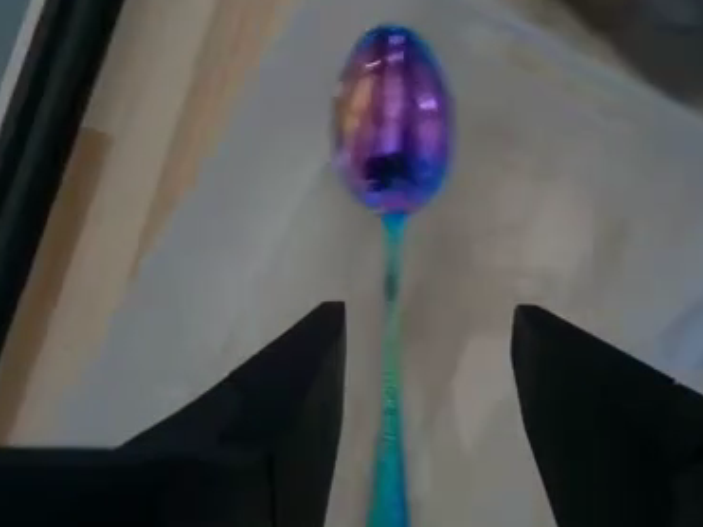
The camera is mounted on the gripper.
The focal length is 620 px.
In the wrist cam view, is the iridescent purple spoon up or down from where the gripper points, and by how much (millimetres)? Use signs: + is down.
-19
side-to-side offset of the iridescent purple spoon from fingertips
Measure in millimetres. Count left as positive.
+9
Please estimate how far the iridescent purple spoon lies ahead of the gripper tips along its pointing axis. Measure in millimetres.
101
